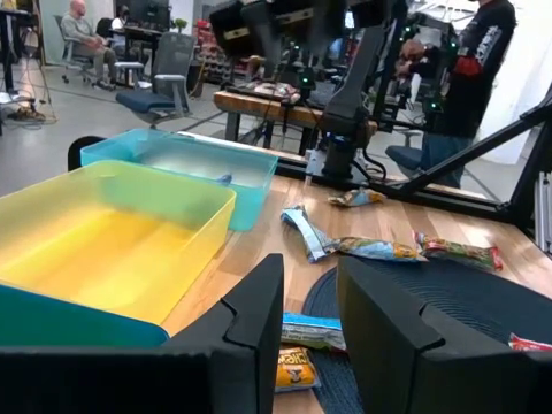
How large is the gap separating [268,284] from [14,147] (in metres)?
3.662

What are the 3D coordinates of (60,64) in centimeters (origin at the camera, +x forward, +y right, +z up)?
(473.4, -272.1, 179.3)

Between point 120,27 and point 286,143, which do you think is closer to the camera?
point 286,143

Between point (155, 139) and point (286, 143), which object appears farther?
point (286, 143)

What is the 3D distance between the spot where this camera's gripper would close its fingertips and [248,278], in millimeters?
29

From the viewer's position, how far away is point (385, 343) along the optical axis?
0.069 meters

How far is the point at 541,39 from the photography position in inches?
139.00

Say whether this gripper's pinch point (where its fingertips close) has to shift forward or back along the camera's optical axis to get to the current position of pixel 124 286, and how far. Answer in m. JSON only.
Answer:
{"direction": "forward", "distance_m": 0.255}

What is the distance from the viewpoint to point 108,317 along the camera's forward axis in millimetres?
228

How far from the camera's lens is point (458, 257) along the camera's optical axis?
52.0 cm

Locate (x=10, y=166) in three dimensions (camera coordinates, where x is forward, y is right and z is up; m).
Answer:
(2.690, -1.903, 0.293)

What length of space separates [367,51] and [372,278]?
2.215 feet

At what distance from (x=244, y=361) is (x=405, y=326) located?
0.030 meters

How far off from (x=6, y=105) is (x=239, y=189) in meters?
4.145

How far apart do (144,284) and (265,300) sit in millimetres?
329

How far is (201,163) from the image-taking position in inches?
27.96

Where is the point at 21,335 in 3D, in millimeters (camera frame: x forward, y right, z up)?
(246, -168, -85)

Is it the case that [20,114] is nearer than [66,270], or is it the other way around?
[66,270]

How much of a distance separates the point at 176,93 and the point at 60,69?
2377 millimetres

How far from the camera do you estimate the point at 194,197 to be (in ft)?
1.560

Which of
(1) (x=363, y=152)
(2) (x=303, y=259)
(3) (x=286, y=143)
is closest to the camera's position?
(2) (x=303, y=259)

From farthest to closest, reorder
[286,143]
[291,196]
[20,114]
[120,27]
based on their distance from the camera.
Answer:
[120,27] > [20,114] > [286,143] > [291,196]

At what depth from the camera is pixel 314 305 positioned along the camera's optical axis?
1.268ft

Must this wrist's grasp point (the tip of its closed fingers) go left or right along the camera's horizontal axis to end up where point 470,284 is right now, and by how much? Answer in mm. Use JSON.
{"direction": "right", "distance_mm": 240}

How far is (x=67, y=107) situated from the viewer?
4.389 m

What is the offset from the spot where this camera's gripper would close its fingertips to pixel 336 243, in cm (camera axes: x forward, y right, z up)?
(38.3, 6.8, -2.8)

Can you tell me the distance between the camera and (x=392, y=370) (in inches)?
2.61
